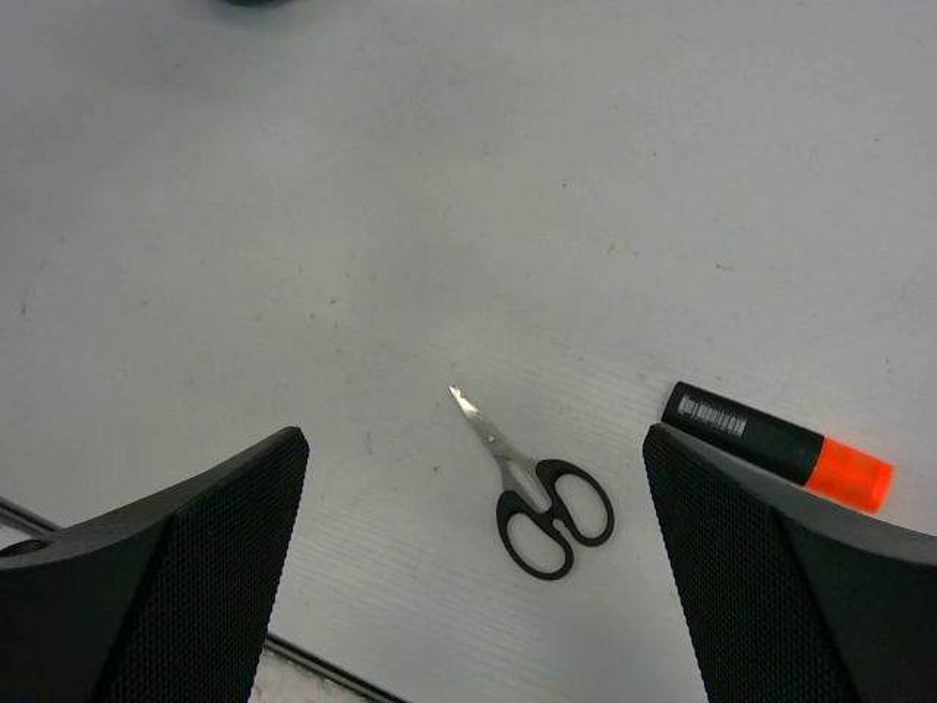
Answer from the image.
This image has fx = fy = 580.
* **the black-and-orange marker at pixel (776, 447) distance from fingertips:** 8 in
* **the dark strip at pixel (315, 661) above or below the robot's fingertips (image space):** below
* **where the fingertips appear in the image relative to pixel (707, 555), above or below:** above
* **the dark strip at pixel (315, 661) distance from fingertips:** 9 in
